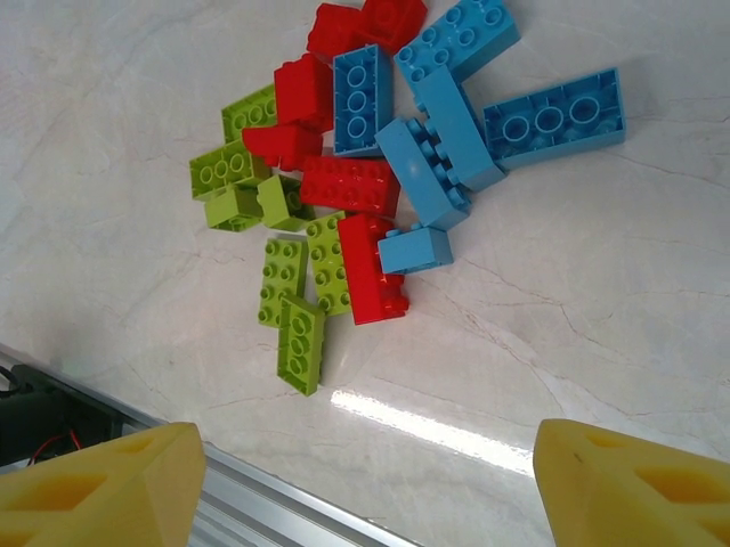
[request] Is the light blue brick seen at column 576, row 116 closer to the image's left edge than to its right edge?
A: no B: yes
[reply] A
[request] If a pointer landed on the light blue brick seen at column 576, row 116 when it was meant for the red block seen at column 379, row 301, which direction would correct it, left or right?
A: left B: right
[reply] A
